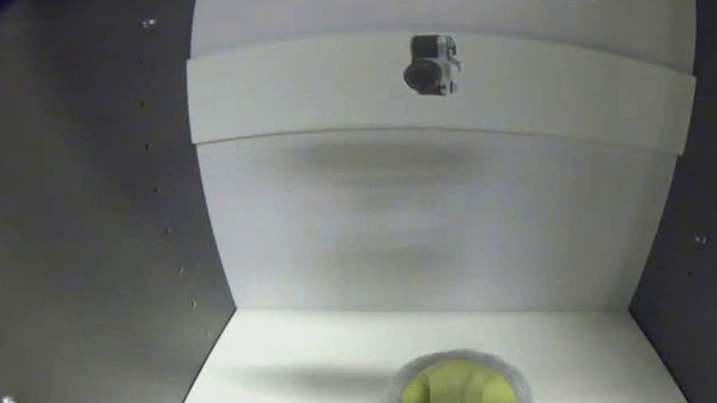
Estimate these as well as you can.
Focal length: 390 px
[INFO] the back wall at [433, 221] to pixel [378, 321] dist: 9.8 cm
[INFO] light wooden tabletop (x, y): Not in this picture
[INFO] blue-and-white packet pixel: Not in view
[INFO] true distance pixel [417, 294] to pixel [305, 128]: 16.1 cm
